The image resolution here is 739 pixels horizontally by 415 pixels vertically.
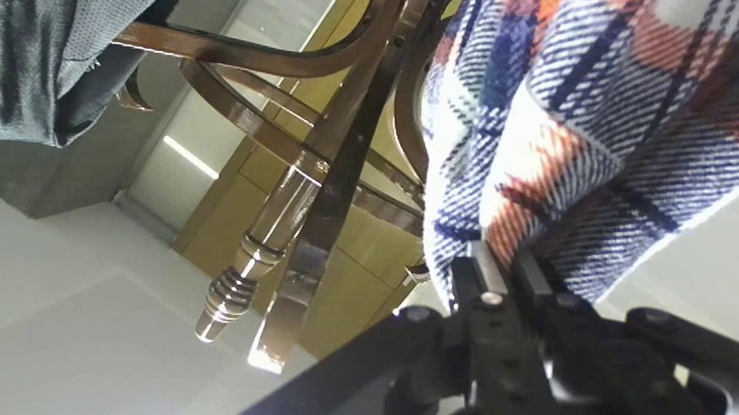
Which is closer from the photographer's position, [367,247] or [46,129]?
[46,129]

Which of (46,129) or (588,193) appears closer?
(588,193)

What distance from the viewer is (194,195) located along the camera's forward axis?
260.8cm

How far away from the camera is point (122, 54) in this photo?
1.231 feet

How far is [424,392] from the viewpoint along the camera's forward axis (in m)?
0.116

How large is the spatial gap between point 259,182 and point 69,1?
221.3 centimetres

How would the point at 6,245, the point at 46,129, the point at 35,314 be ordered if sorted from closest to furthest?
the point at 46,129 < the point at 35,314 < the point at 6,245

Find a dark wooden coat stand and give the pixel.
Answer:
(328, 167)

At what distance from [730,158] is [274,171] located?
2402 mm

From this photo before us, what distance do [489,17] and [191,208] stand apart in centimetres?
262.8

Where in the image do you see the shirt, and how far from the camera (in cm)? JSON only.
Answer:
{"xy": [603, 91], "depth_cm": 12.9}

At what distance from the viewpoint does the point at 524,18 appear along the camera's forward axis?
0.143 meters

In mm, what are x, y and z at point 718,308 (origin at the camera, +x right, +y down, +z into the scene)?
(1510, 437, 2170)

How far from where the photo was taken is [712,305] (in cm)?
217.6

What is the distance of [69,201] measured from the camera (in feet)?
7.462

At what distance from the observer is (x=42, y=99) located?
1.094 ft

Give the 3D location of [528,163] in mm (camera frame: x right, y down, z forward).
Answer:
(44, -12, 141)

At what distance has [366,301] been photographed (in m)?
2.489

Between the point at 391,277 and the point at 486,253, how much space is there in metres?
2.330
